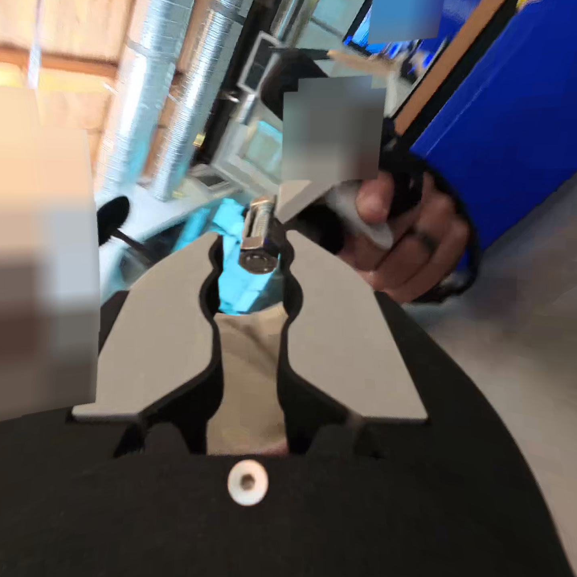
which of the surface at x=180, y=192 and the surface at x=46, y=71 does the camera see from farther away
surface at x=180, y=192
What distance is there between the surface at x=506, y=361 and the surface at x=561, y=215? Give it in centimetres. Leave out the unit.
13
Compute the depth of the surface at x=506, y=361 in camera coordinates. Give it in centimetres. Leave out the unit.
22
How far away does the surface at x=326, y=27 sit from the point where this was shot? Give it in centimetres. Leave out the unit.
425
